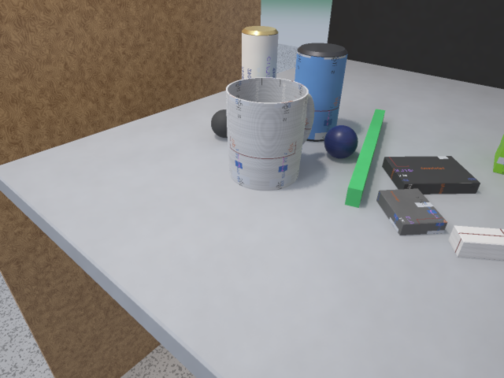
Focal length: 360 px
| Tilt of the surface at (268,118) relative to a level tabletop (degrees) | 90 |
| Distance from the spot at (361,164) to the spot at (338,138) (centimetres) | 5.1 |
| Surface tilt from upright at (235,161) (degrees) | 2 |
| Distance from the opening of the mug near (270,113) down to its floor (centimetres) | 10.0 |
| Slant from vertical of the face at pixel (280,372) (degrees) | 90 |
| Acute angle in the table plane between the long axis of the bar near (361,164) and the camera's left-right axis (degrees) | 68 |
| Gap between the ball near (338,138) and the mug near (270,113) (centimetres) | 2.3 |
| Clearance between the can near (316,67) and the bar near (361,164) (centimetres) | 4.5 |
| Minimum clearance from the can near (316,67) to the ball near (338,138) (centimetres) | 2.4 |
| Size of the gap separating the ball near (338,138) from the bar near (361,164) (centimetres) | 0.6 |
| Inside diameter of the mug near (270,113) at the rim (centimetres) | 8.5 |
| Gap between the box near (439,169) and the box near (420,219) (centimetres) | 0.9 |
